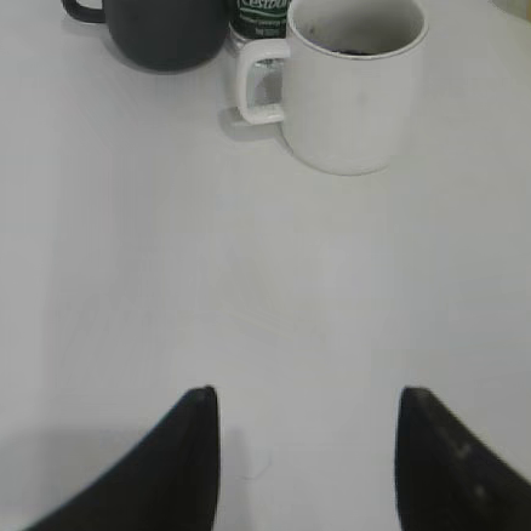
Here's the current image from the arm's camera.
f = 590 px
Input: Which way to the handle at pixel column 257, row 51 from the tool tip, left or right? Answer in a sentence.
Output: To line up with the handle at pixel column 257, row 51, the gripper must shift left.
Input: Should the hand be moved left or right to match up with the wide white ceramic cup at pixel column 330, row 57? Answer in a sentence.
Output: For alignment with the wide white ceramic cup at pixel column 330, row 57, the direction of travel is right.
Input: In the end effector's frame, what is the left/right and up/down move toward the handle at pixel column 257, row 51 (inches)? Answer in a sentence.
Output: To center the handle at pixel column 257, row 51 on the tool axis, the gripper moves 1.0 in to the left and 2.6 in up.
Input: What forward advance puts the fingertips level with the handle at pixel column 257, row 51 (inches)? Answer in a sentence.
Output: Counting only the direction the gripper points, the handle at pixel column 257, row 51 is ahead of the jaw tips by 10.4 in.
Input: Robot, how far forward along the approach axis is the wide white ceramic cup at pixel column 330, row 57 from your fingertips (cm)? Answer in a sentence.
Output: To be level with the wide white ceramic cup at pixel column 330, row 57, the gripper must still advance 24.3 cm.
